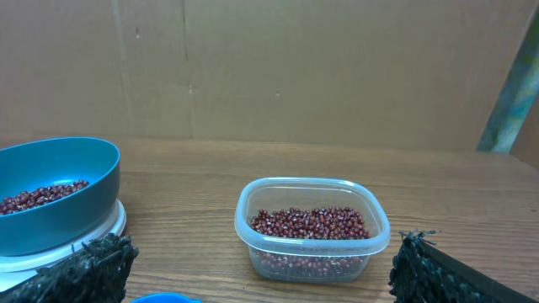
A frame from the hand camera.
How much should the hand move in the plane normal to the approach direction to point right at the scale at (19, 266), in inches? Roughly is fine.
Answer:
Move 9 inches to the left and 5 inches down.
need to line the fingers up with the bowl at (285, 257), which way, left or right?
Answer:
Right!
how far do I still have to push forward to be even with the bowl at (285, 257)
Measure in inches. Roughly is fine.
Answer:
5 inches more.
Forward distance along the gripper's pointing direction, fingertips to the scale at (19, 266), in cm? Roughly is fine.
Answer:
That'd be 12 centimetres.
